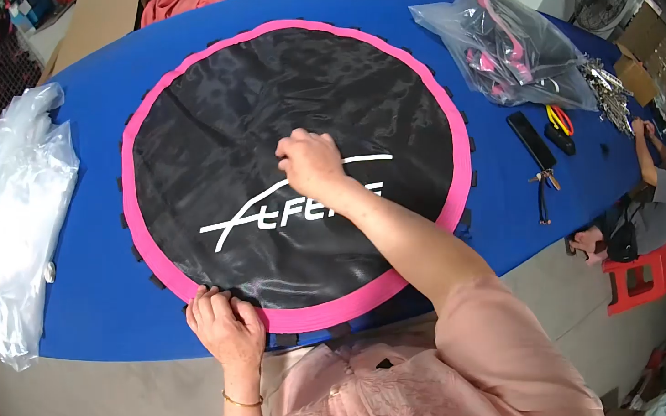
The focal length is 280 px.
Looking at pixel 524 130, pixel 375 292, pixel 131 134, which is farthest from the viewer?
pixel 524 130

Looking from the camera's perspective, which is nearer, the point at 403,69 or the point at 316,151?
the point at 316,151

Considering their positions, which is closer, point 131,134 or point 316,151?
point 316,151

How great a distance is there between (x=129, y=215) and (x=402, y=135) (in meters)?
0.563

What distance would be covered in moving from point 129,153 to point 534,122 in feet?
3.222

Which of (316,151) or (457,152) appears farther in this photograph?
(457,152)

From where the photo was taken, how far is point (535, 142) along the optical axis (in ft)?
1.851

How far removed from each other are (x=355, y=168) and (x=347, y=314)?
0.852 ft

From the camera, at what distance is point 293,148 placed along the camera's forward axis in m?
0.427

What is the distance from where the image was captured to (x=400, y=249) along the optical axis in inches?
14.44

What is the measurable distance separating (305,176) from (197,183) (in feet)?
0.717

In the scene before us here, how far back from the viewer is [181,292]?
0.397 meters

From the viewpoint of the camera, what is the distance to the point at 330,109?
1.837 feet

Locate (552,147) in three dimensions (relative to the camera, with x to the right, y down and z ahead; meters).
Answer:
(0.578, -0.157, 0.563)

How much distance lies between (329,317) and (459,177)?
0.345 metres

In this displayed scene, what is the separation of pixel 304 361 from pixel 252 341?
0.168 metres

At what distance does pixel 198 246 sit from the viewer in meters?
0.436

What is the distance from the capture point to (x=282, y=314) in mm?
408

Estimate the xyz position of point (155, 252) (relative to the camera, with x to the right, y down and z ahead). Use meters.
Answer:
(-0.311, 0.080, 0.418)

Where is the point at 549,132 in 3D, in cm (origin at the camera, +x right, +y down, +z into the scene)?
(58.8, -20.3, 57.5)

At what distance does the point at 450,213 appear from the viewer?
480mm

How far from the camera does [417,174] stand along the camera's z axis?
19.96 inches

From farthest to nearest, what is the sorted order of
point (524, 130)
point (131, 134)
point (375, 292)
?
1. point (524, 130)
2. point (131, 134)
3. point (375, 292)
